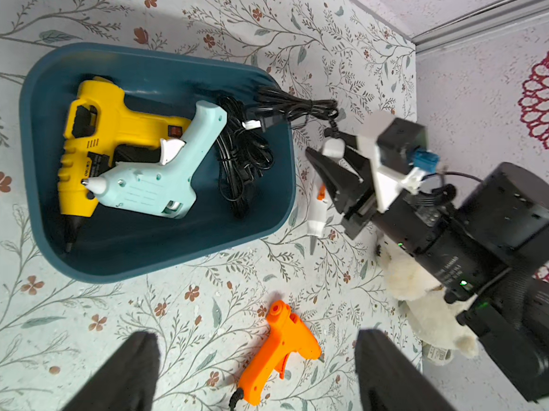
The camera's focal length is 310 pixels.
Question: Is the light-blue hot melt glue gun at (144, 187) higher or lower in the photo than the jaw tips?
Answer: In the photo, the light-blue hot melt glue gun at (144, 187) appears higher than the jaw tips.

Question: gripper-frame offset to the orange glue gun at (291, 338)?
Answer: The hand-frame displacement from the fingertips to the orange glue gun at (291, 338) is 0.034 m to the right, 0.268 m down and 0.200 m forward.

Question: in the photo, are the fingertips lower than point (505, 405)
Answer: No.

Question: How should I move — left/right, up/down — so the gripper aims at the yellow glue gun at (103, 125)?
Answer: To face the yellow glue gun at (103, 125) head-on, the hand should translate 0.128 m to the left and 0.003 m up.

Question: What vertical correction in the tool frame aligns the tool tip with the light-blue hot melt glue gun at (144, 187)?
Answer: In the gripper's frame, the vertical correction needed to align with the light-blue hot melt glue gun at (144, 187) is 0.038 m down.

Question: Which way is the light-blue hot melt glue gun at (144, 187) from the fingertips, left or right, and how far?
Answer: Seen from the wrist camera, the light-blue hot melt glue gun at (144, 187) is offset from the fingertips by 0.096 m to the left.

